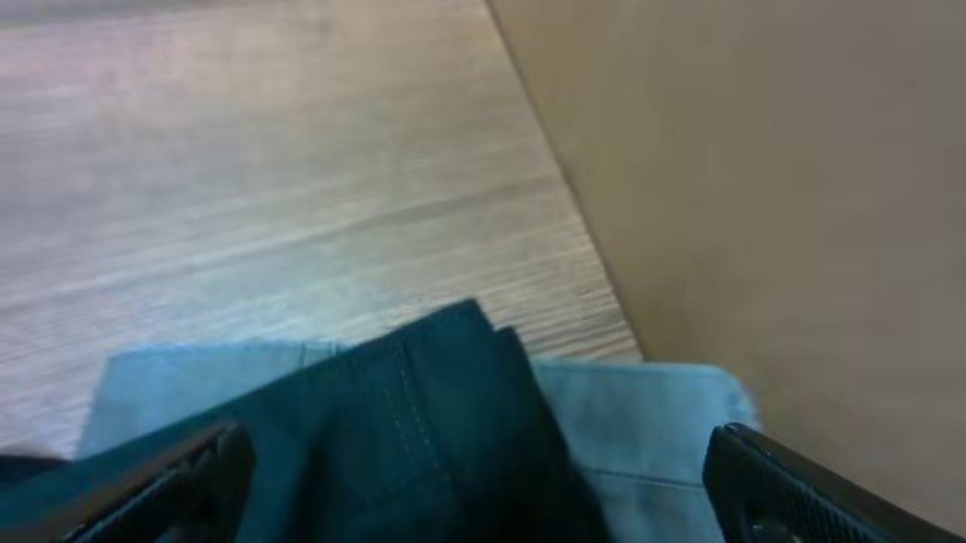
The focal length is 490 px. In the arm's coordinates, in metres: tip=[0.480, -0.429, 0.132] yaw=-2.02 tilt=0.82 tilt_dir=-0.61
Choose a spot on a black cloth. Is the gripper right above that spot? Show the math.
Black cloth: at (411, 447)
Going straight down, the gripper lands at: (447, 454)
Offset right in the image ≈ -0.011 m
Offset up in the image ≈ 0.002 m
Image right, in the arm's axes = (cos(yaw), sin(yaw)) = (cos(-2.02), sin(-2.02)) = (-0.434, -0.901)
Image up, in the arm's axes = (-sin(yaw), cos(yaw)) = (0.901, -0.434)
Move = offset right · image right + offset up · image up = -0.011 · (-0.434, -0.901) + 0.002 · (0.901, -0.434) = (0.007, 0.009) m
Target = tip + move = (0.480, -0.429) + (0.007, 0.009) = (0.487, -0.420) m
Distance to move = √(0.007² + 0.009²) = 0.011 m
Lined up (within 0.02 m)? 0.011 < 0.02, so yes
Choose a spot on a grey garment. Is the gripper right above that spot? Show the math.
Grey garment: at (639, 412)
Going straight down, the gripper lands at: (447, 454)
Offset right in the image ≈ 0.061 m
Offset up in the image ≈ 0.013 m
Image right, in the arm's axes = (cos(yaw), sin(yaw)) = (cos(-2.02), sin(-2.02)) = (-0.434, -0.901)
Image up, in the arm's axes = (-sin(yaw), cos(yaw)) = (0.901, -0.434)
Move = offset right · image right + offset up · image up = 0.061 · (-0.434, -0.901) + 0.013 · (0.901, -0.434) = (-0.015, -0.061) m
Target = tip + move = (0.480, -0.429) + (-0.015, -0.061) = (0.465, -0.490) m
Distance to move = √((-0.015)² + (-0.061)²) = 0.063 m
Lined up (within 0.02 m)? 0.063 ≥ 0.02, so no
